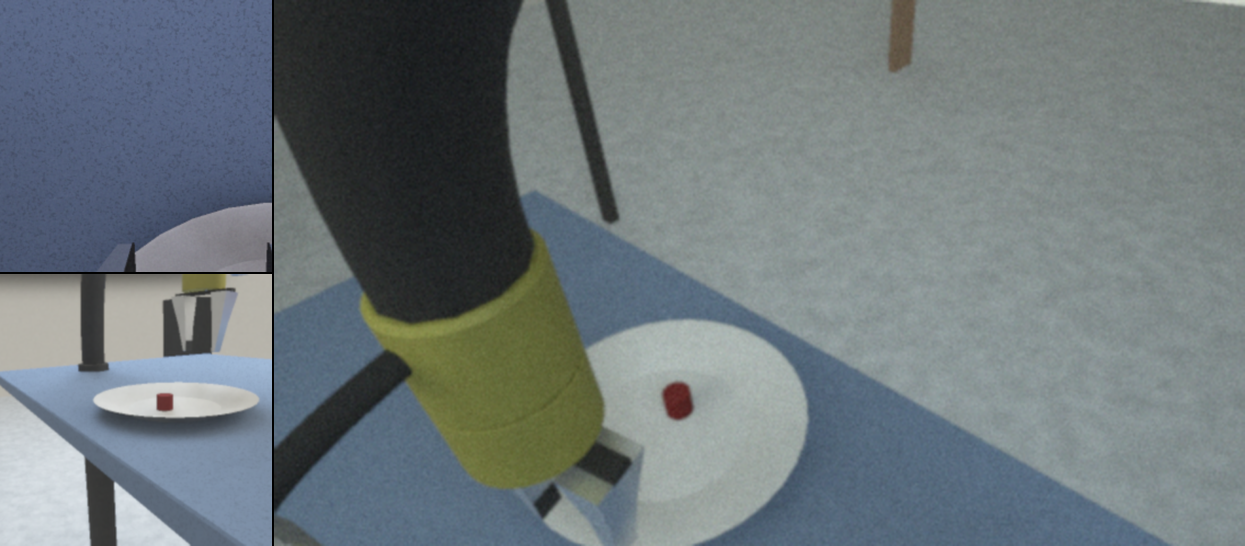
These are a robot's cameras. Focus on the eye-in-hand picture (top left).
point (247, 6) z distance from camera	7.7 inches
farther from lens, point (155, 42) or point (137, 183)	point (137, 183)
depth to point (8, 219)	10.5 inches
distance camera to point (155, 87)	8.6 inches
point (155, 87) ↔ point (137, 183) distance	2.4 inches
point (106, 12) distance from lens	8.2 inches
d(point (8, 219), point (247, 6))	7.7 inches
